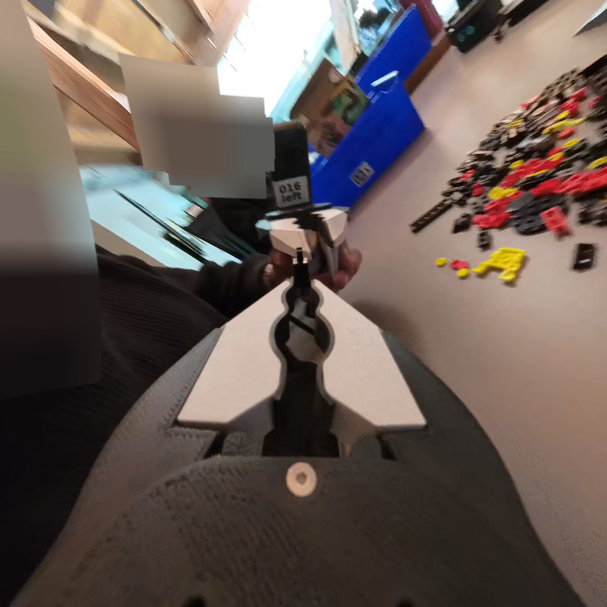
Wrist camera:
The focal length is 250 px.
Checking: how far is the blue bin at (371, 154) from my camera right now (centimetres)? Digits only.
49.3
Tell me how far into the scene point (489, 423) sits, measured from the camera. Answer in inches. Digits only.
5.5
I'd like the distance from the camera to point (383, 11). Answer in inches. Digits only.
145.6
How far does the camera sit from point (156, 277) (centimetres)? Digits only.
34.5
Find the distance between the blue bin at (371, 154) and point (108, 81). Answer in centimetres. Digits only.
490.3
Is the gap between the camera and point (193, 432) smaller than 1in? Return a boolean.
false
